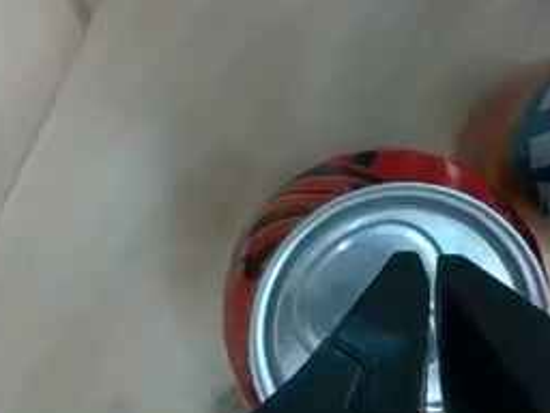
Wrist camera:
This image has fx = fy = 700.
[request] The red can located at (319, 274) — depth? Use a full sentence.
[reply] The image puts the red can located at (319, 274) at a depth of 123 millimeters.
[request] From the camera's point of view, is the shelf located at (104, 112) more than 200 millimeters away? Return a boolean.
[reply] True
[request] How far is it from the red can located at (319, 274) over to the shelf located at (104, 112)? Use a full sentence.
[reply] In the real scene, the red can located at (319, 274) and the shelf located at (104, 112) are separated by 144 millimeters, point to point.
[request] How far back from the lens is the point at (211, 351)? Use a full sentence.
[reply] From where the picture was taken, the point at (211, 351) is about 249 millimeters away.
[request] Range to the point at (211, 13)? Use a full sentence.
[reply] The distance from the camera to the point at (211, 13) is 241 millimeters.
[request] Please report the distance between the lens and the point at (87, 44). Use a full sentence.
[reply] From the viewpoint of this photo, the point at (87, 44) is 243 millimeters away.
